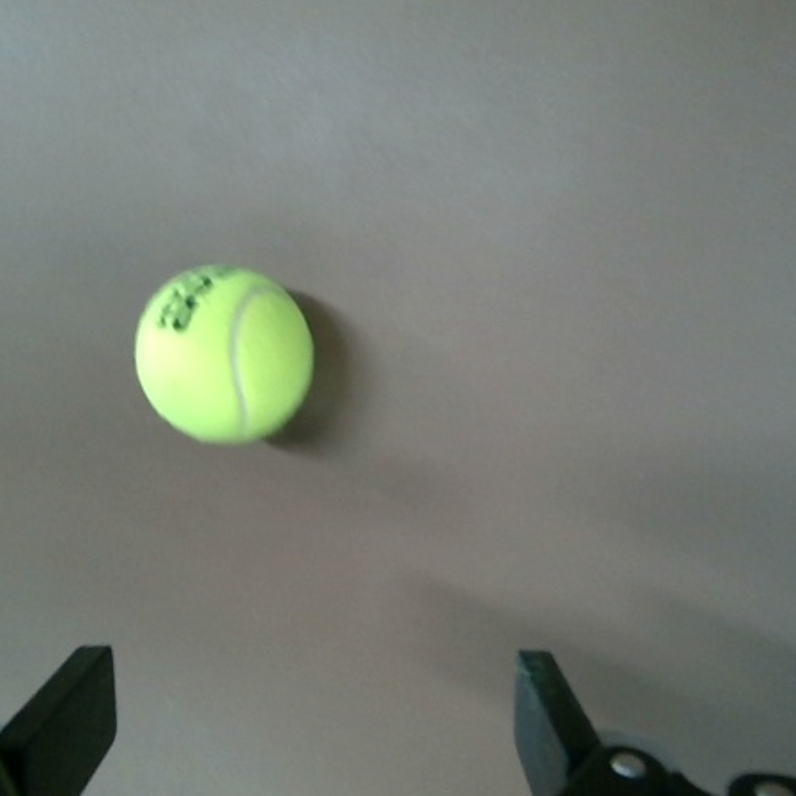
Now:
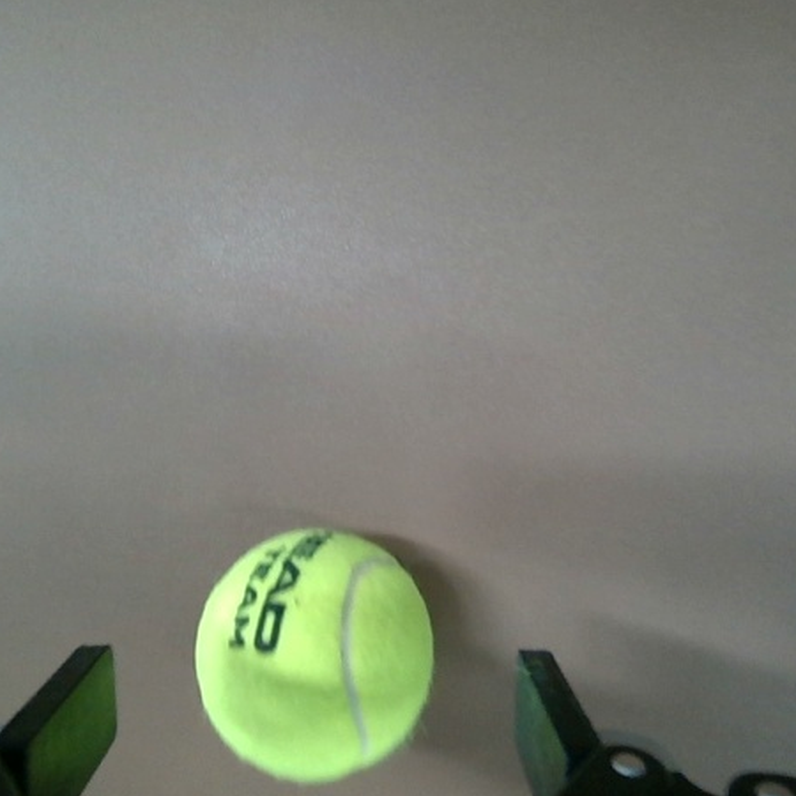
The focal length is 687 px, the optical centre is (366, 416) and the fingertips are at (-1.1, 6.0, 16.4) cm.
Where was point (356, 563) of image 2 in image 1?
[255, 286]
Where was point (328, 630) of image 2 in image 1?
[224, 321]
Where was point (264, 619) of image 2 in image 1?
[182, 310]
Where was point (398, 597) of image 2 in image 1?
[282, 312]
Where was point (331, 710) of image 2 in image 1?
[220, 373]
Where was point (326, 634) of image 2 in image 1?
[222, 323]
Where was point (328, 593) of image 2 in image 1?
[229, 299]
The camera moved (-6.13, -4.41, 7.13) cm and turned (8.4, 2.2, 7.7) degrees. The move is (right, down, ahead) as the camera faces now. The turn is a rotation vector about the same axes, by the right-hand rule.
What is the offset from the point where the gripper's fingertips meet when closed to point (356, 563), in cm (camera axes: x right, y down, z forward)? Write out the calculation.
In image 1: (255, 286)
Lens distortion: small
Without the rotation = (255, 286) rotated by (-8.4, -2.2, -7.7) degrees = (220, 405)
Parallax in y = 405 - 563 = -158 px
Pixels from centre = 405 - 416 = -11 px
Depth = (focal length * move down - pixels from centre * move ahead) / parallax = (687 * (-4.41) - (-11) * 7.13) / (-158) = (-3029.67 - (-78.43)) / (-158) = -2951.24 / (-158) = 18.7 cm
Right of the camera = (x - centre x) * depth / focal length = (356 - 366) * 18.7 / 687 = -0.3 cm
Down from the camera = (y - centre y) * depth / focal length = (563 - 416) * 18.7 / 687 = 4.0 cm
Offset = (right, down, depth) - fingertips = (-0.3, 4.0, 18.7) - (-1.1, 6.0, 16.4) = (0.8, -2.0, 2.3) cm
Between the fingers? no
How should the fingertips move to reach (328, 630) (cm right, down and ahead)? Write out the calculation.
In image 1: (224, 321)
Lens distortion: small
Without the rotation = (224, 321) rotated by (-8.4, -2.2, -7.7) degrees = (193, 443)
Parallax in y = 443 - 630 = -187 px
Pixels from centre = 443 - 416 = 27 px
Depth = (focal length * move down - pixels from centre * move ahead) / parallax = (687 * (-4.41) - 27 * 7.13) / (-187) = (-3029.67 - 192.51) / (-187) = -3222.18 / (-187) = 17.2 cm
Right of the camera = (x - centre x) * depth / focal length = (328 - 366) * 17.2 / 687 = -1.0 cm
Down from the camera = (y - centre y) * depth / focal length = (630 - 416) * 17.2 / 687 = 5.4 cm
Offset = (right, down, depth) - fingertips = (-1.0, 5.4, 17.2) - (-1.1, 6.0, 16.4) = (0.1, -0.6, 0.8) cm
Between the fingers? maybe
